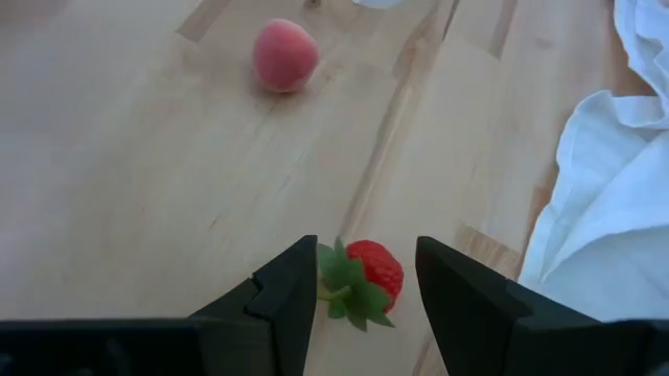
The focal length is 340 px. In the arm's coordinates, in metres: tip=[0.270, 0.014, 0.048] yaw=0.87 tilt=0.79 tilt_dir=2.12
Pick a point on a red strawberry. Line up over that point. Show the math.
Red strawberry: pixel (375, 274)
Going straight down, the gripper lands at: (349, 260)
Error right in the image ≈ 0.008 m
Error up in the image ≈ -0.005 m
Image right, in the arm's axes = (cos(yaw), sin(yaw)) = (cos(0.87), sin(0.87)) = (0.645, 0.764)
Image up, in the arm's axes = (-sin(yaw), cos(yaw)) = (-0.764, 0.645)
Move = error right × image right + error up × image up = 0.008 × (0.645, 0.764) + (-0.005) × (-0.764, 0.645) = (0.009, 0.003) m
Goal = tip + move = (0.270, 0.014) + (0.009, 0.003) = (0.279, 0.017) m
Length of the move = √(0.009² + 0.003²) = 0.009 m
Lined up before the move (within 0.02 m)? 0.009 < 0.02, so yes
